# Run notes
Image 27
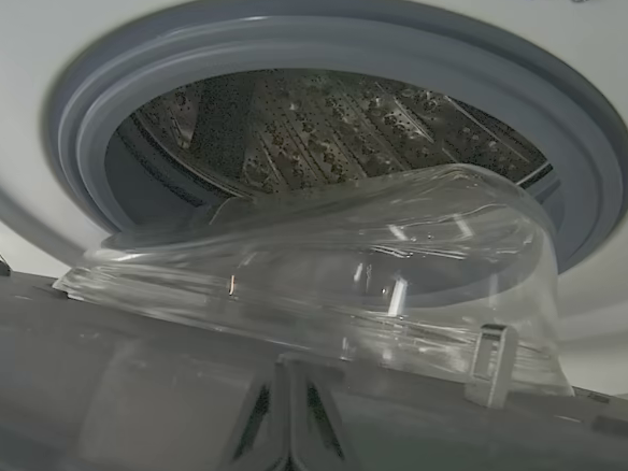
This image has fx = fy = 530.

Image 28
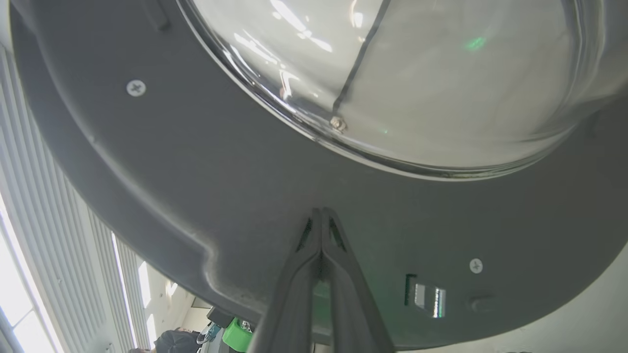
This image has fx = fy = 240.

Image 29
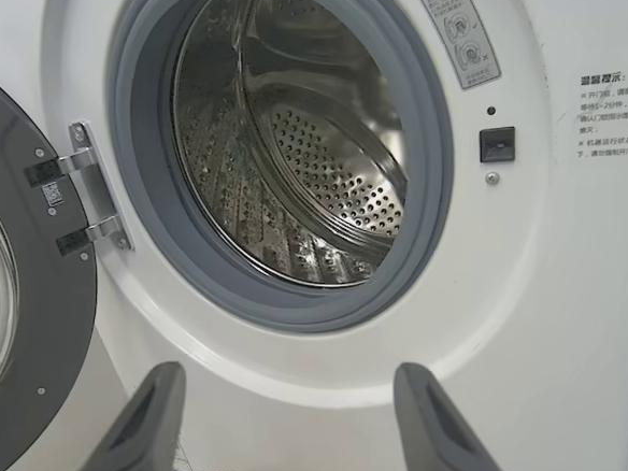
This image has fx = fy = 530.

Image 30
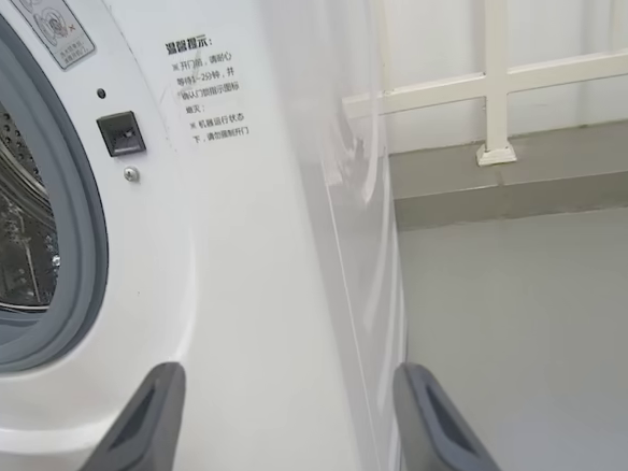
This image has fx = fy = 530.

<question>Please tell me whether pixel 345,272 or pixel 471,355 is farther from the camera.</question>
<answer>Pixel 471,355</answer>
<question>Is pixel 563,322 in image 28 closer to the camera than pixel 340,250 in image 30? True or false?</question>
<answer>False</answer>
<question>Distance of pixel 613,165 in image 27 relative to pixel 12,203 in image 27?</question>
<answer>~31.5 cm</answer>
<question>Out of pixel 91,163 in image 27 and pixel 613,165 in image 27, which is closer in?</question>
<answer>Pixel 613,165 in image 27</answer>
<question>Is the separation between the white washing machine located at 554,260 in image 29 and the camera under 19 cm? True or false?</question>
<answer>False</answer>
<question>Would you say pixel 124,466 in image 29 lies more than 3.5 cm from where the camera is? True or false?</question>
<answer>True</answer>
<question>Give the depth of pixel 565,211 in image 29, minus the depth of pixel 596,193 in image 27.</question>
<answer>9.0 cm</answer>
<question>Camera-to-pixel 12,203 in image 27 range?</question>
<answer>~31.1 cm</answer>
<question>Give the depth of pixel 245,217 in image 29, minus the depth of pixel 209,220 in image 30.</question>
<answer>39.2 cm</answer>
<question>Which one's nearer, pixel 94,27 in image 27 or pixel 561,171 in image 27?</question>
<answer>Pixel 94,27 in image 27</answer>
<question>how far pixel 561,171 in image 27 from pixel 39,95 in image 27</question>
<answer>~21.6 cm</answer>
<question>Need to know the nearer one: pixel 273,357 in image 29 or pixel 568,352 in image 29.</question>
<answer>Pixel 568,352 in image 29</answer>
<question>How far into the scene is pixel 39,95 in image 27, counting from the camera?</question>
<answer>~21.6 cm</answer>
